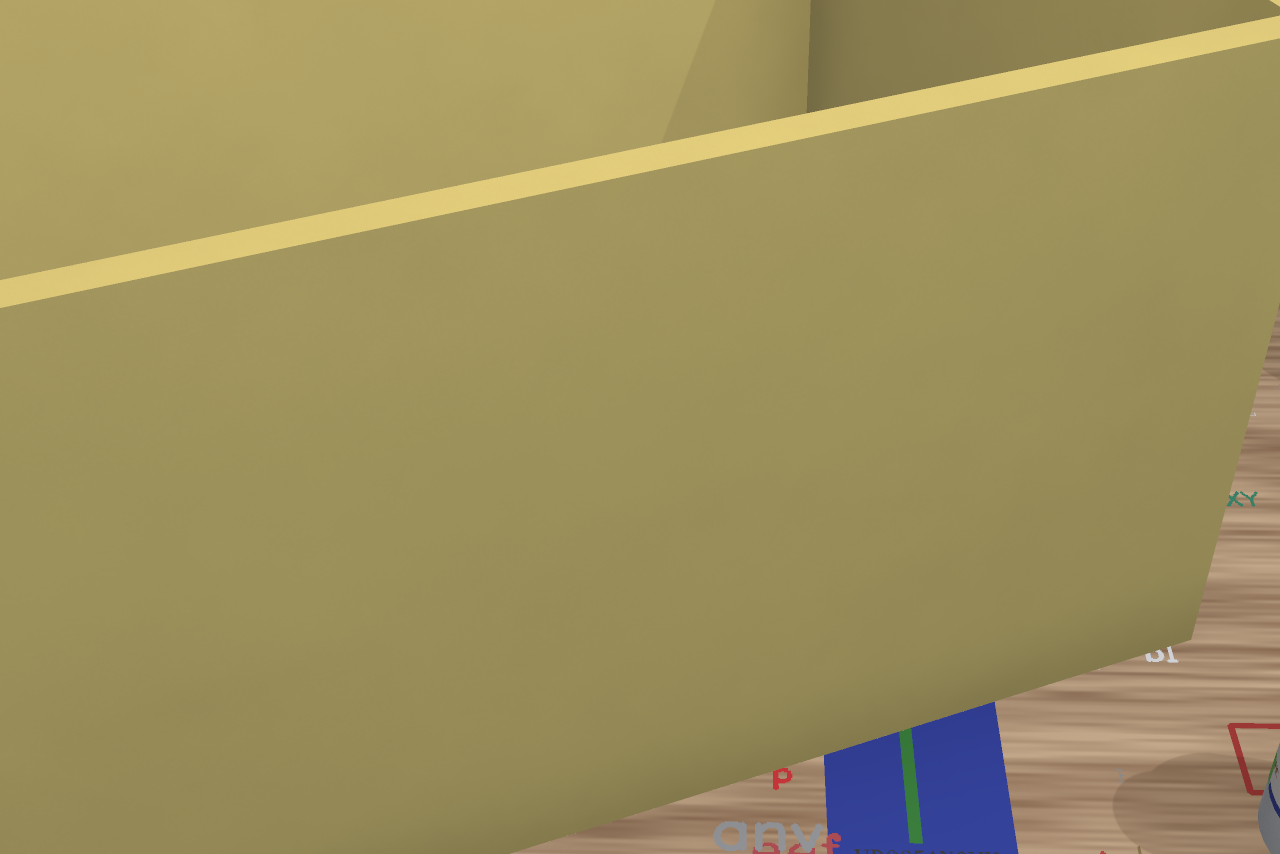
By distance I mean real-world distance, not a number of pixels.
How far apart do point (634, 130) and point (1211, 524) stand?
0.302 metres

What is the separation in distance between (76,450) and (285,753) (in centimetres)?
11.4

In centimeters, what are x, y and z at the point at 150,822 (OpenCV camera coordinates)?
(-12.7, 10.3, 42.1)

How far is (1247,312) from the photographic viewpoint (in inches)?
17.75

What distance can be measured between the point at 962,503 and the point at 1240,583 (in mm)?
157

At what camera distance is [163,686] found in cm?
39.5

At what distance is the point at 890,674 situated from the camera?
1.617 ft

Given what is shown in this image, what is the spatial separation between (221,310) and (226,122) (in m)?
0.309

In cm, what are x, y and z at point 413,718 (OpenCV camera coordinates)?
(-6.0, 7.8, 43.2)

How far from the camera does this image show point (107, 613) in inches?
14.79

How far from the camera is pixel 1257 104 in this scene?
0.405 m

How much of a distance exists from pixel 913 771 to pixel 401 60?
33.5 centimetres

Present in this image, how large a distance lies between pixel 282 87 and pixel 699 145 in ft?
1.013

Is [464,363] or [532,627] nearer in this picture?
[464,363]

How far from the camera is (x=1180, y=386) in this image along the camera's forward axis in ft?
1.508

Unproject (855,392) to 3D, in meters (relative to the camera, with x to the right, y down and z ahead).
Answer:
(0.056, -0.009, 0.417)

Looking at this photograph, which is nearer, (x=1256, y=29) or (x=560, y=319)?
(x=560, y=319)

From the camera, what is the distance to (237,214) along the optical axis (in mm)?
649

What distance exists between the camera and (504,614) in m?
0.421

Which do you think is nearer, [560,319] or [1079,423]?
[560,319]

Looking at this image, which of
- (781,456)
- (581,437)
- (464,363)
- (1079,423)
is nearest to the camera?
(464,363)

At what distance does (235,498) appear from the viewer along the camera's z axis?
1.210 feet

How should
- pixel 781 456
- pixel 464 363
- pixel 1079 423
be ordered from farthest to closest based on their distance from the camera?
1. pixel 1079 423
2. pixel 781 456
3. pixel 464 363
